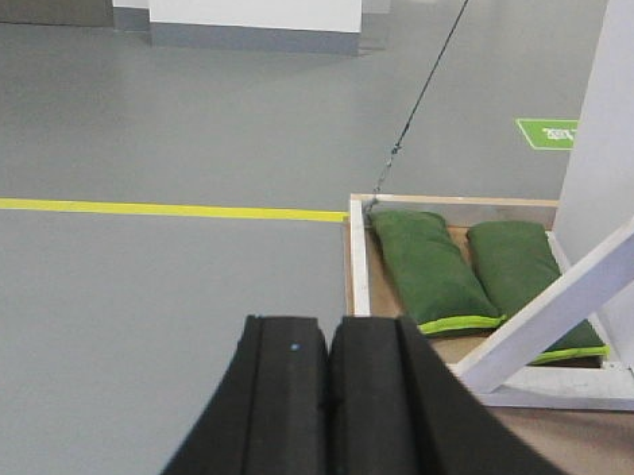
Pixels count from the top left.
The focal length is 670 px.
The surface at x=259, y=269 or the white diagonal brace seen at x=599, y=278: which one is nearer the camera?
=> white diagonal brace seen at x=599, y=278
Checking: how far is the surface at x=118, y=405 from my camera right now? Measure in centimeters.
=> 129.9
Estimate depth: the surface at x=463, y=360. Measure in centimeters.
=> 126.3
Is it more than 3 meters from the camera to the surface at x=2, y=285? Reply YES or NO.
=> NO
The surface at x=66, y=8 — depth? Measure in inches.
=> 128.8
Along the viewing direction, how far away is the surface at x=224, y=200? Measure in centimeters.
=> 193.9
